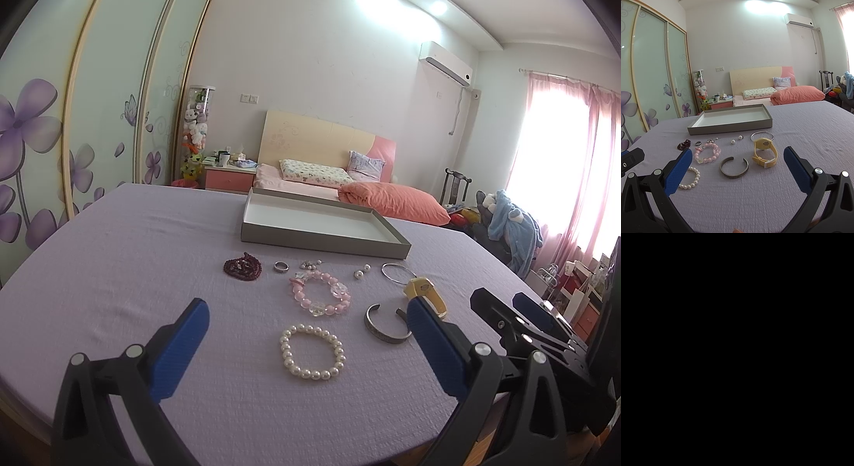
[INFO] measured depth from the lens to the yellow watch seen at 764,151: 27 cm
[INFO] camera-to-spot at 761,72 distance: 222 cm
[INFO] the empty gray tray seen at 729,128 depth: 39 cm
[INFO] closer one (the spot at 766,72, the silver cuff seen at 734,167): The silver cuff seen at 734,167
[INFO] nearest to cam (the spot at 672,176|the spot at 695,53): The spot at 672,176
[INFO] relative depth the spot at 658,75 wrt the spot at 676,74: -47 cm
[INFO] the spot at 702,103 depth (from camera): 227 cm
